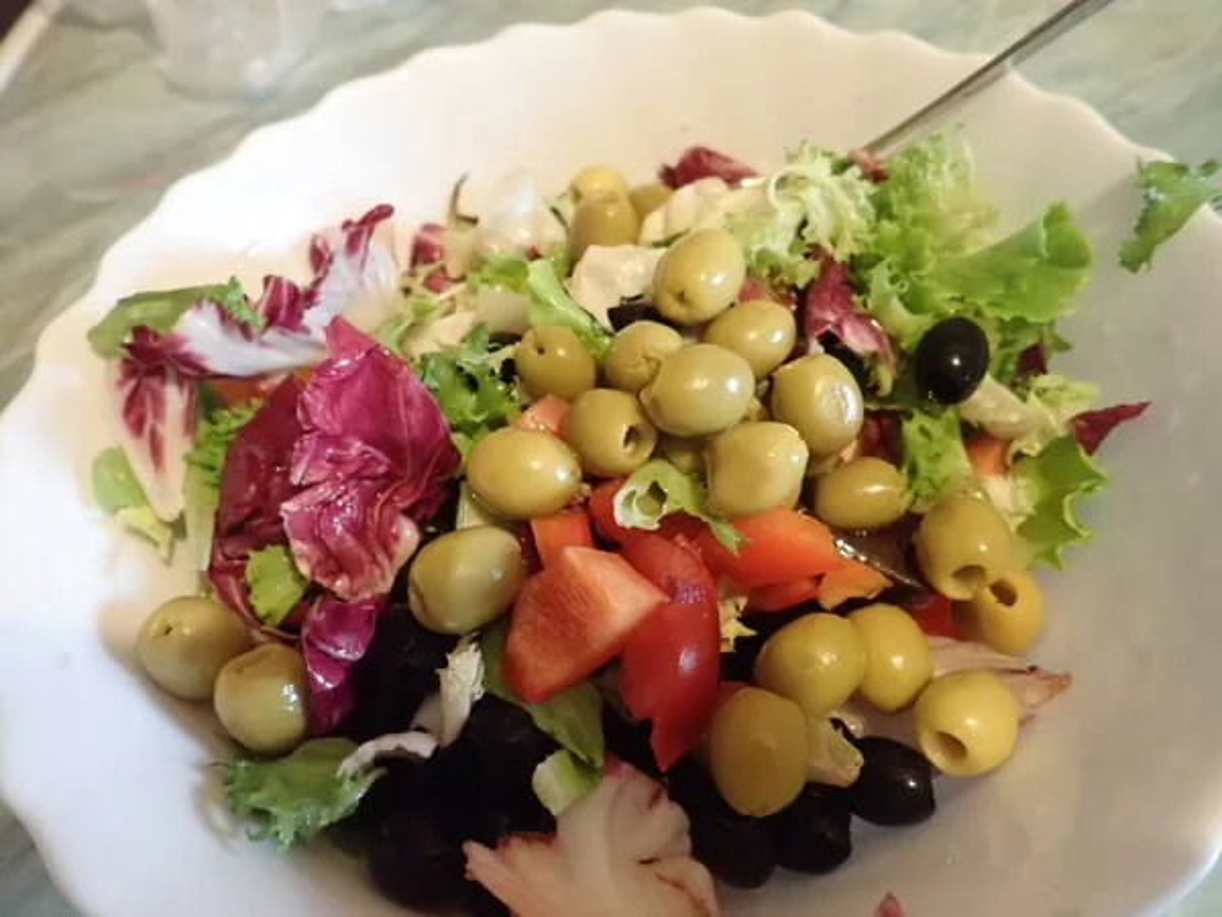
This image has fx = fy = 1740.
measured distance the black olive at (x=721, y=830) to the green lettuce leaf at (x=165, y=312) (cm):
14
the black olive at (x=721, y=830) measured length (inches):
1
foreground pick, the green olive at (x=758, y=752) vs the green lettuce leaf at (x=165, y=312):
green olive
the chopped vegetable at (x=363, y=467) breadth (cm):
3
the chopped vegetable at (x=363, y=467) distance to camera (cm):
31
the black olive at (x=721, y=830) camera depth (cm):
28
